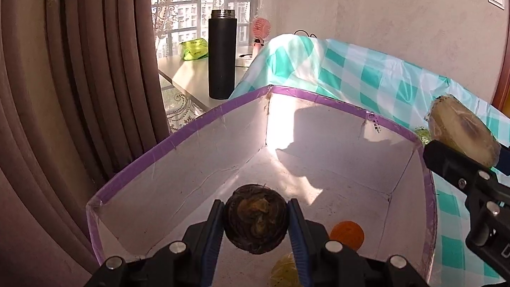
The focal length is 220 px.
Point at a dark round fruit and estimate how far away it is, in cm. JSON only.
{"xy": [256, 220], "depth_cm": 10.5}
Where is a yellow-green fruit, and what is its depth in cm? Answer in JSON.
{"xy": [284, 283], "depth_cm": 17.8}
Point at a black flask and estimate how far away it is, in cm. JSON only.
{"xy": [223, 20], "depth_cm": 40.8}
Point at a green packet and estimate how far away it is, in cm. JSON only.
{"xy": [195, 49], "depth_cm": 84.3}
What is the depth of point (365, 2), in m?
0.834
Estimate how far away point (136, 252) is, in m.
0.205
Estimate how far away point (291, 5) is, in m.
0.961
